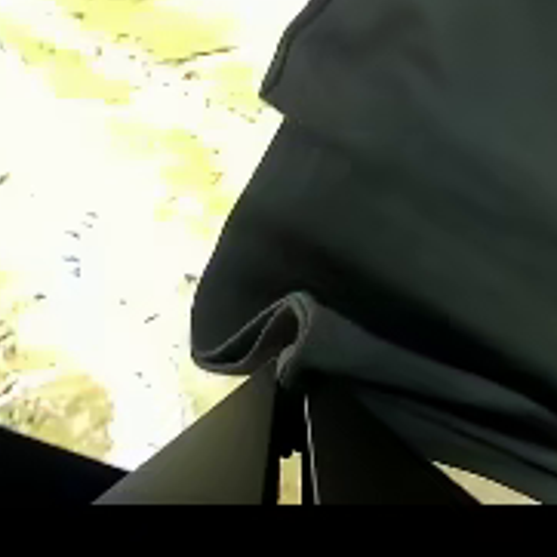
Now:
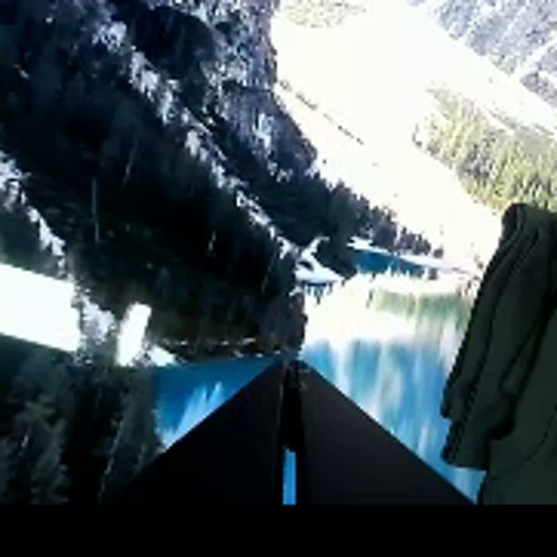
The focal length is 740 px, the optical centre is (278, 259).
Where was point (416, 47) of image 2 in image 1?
out of view
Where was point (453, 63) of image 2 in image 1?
out of view
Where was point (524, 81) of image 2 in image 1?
out of view
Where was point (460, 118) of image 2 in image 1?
out of view
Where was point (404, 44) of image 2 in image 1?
out of view
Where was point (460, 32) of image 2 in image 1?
out of view
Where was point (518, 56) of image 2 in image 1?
out of view
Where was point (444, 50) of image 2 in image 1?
out of view
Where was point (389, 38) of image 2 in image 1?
out of view
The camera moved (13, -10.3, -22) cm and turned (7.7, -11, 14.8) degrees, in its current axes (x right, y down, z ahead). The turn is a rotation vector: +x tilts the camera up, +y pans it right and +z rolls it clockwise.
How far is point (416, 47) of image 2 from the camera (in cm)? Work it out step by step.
Match in image 1: out of view, so can't triangulate
Depth ≈ 45.5 cm
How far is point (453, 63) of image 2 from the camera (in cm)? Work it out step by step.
Match in image 1: out of view, so can't triangulate
Depth ≈ 46.4 cm
